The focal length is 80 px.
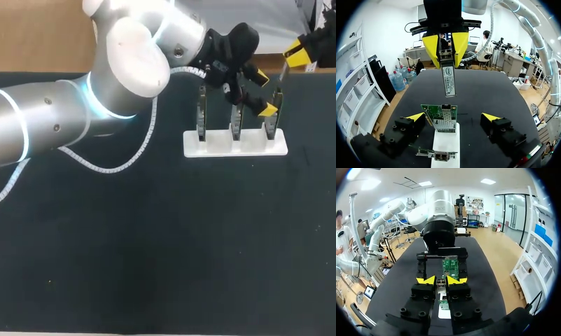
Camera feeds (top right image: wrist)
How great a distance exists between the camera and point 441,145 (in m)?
0.17

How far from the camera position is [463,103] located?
31.2 cm

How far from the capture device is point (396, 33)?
1.57 m

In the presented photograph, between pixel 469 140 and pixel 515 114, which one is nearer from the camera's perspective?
pixel 469 140

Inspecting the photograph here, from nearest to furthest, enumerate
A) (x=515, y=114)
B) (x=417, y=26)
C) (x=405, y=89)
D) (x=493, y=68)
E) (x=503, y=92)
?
(x=417, y=26) < (x=515, y=114) < (x=503, y=92) < (x=405, y=89) < (x=493, y=68)

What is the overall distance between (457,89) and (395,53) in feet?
7.67

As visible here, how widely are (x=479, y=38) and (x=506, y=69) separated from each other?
135.3 centimetres

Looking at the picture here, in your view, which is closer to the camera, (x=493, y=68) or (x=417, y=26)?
(x=417, y=26)

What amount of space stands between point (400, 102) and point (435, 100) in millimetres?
187

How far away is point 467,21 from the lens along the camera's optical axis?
0.350 ft

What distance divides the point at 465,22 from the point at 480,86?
350 millimetres

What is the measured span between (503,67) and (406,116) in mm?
2222

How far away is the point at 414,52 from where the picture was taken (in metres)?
2.77

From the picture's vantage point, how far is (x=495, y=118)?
0.08 meters

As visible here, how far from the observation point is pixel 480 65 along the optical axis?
203.0 cm

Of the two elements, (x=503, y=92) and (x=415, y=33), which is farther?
(x=503, y=92)

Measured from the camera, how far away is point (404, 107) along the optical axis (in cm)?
30.1

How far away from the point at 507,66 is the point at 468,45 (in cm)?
127.1

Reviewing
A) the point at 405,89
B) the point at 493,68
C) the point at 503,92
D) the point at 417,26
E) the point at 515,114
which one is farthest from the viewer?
the point at 493,68

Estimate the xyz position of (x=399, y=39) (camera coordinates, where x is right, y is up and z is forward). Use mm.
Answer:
(-1582, 1430, 1776)

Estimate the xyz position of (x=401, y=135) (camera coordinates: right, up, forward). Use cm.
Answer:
(-4.7, -4.9, 5.1)

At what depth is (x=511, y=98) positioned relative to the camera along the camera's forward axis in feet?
0.99

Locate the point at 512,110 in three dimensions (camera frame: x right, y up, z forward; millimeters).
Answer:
(292, -119, 246)
